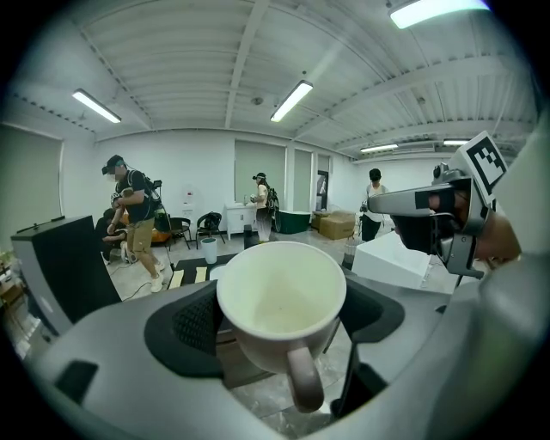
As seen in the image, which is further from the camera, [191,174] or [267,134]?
[267,134]

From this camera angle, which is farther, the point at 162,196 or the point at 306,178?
the point at 306,178

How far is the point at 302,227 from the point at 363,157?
4057 millimetres

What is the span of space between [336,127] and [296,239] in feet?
9.976

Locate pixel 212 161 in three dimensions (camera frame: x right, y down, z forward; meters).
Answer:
(-1.535, -1.361, 2.787)

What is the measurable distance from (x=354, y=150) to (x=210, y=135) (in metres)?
4.913

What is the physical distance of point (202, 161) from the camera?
2.679m

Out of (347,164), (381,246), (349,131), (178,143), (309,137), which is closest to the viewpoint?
(381,246)

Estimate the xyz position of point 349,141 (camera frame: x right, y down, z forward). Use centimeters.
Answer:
(227.6, -240.1, 341.9)

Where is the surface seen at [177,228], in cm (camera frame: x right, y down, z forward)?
(-187.7, 19.8, 210.5)

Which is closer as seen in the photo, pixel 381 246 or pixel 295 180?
pixel 381 246

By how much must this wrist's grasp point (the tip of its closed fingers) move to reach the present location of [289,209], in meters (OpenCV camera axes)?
(0.374, -0.314, 3.837)

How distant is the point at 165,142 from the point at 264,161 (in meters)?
2.549

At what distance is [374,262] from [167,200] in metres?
3.812

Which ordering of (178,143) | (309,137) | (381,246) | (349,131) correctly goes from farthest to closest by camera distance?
(309,137) > (349,131) > (178,143) > (381,246)

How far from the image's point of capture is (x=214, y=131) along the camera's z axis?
104.22 inches

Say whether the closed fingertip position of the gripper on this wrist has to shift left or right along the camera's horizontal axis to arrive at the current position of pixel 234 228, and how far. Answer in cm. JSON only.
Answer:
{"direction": "left", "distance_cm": 98.3}

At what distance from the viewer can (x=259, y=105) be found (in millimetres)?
2055

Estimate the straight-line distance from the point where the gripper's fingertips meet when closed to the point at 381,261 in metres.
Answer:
1.331

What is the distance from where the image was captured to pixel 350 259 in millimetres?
1699

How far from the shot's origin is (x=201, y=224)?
2.634 m

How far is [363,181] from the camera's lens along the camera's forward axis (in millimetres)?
4633

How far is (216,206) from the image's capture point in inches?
118.90

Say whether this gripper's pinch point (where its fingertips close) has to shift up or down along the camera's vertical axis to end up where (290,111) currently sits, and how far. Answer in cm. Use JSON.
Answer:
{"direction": "up", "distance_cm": 229.8}

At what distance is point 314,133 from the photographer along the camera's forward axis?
328.3 centimetres

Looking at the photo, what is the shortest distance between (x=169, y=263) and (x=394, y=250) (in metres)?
3.127

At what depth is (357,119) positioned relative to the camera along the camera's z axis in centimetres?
219.9
